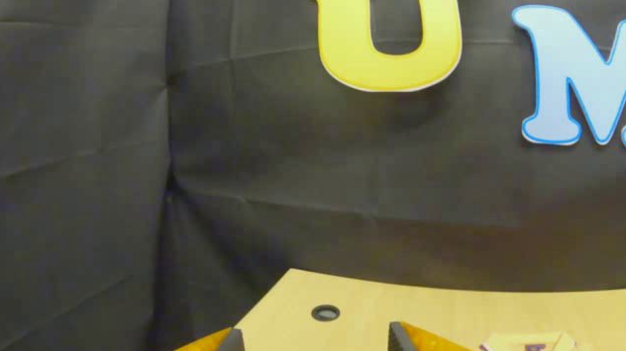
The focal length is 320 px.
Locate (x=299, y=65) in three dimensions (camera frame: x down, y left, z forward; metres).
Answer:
(-0.320, 0.034, 0.767)

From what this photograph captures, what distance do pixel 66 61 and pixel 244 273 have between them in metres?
0.92

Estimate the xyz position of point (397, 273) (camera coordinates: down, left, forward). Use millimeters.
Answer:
(263, -201, 700)

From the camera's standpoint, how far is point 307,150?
0.76 meters

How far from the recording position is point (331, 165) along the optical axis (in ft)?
2.42

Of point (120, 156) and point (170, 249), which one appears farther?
point (170, 249)

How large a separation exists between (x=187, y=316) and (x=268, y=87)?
92.3 centimetres

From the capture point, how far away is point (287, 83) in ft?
2.57

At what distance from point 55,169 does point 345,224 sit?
2.571 ft

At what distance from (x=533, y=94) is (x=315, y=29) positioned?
21.96 inches

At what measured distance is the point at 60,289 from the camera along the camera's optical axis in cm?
59.0

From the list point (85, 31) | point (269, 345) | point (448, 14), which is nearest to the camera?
point (269, 345)

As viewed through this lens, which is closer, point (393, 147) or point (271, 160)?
point (393, 147)

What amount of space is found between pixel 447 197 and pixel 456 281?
0.766 feet

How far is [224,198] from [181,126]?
0.32 m

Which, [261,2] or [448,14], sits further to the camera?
[261,2]

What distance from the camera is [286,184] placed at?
0.79 m

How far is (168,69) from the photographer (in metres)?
1.00

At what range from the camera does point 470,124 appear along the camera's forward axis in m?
0.59

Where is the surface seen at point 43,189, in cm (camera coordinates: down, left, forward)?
(3.3, 70.3, 60.3)

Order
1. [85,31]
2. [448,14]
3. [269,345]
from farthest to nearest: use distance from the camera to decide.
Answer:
1. [85,31]
2. [448,14]
3. [269,345]

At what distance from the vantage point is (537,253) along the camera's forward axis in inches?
21.88

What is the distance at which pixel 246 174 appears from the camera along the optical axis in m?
0.85
